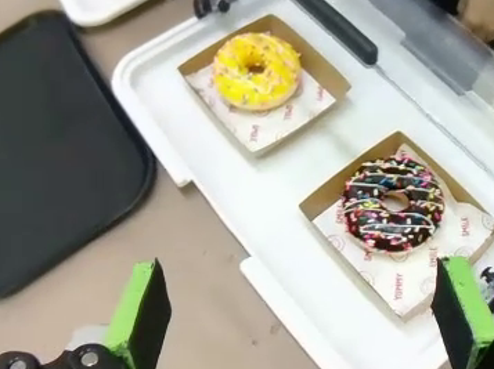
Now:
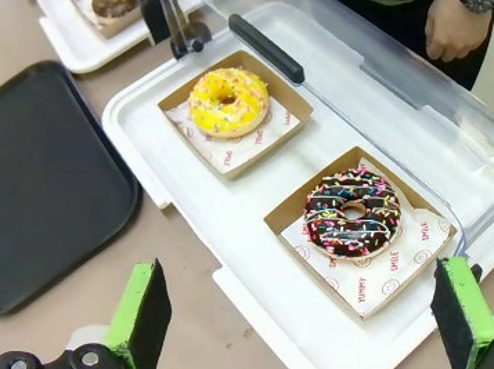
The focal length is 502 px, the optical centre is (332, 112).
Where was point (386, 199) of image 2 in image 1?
[432, 192]
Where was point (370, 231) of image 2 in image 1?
[414, 226]
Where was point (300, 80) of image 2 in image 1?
[371, 57]
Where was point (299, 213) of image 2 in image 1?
[333, 200]
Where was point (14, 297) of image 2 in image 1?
[9, 279]
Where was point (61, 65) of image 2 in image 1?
[65, 16]
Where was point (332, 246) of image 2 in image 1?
[373, 240]
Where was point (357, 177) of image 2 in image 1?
[401, 165]
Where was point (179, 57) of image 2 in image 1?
[201, 16]
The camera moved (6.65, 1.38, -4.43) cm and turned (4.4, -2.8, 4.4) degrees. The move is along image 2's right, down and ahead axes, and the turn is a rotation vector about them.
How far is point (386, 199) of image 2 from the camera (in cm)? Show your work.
In image 1: (432, 192)
Lens distortion: small
Corrected for the turn = (432, 192) rotated by (-4.4, 2.8, -4.4) degrees = (467, 224)
Disparity in x = 467 - 386 = 81 px
Pixels from centre = 467 - 332 = 135 px
Depth = (focal length * move right - pixels from centre * move ahead) / disparity = (502 * 6.65 - 135 * (-4.43)) / 81 = (3338.3 - (-598.05)) / 81 = 3936.35 / 81 = 48.6 cm
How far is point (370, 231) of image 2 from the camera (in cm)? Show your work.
In image 1: (414, 226)
Lens distortion: small
Corrected for the turn = (414, 226) rotated by (-4.4, 2.8, -4.4) degrees = (452, 261)
Disparity in x = 452 - 370 = 82 px
Pixels from centre = 452 - 332 = 120 px
Depth = (focal length * move right - pixels from centre * move ahead) / disparity = (502 * 6.65 - 120 * (-4.43)) / 82 = (3338.3 - (-531.6)) / 82 = 3869.9 / 82 = 47.2 cm
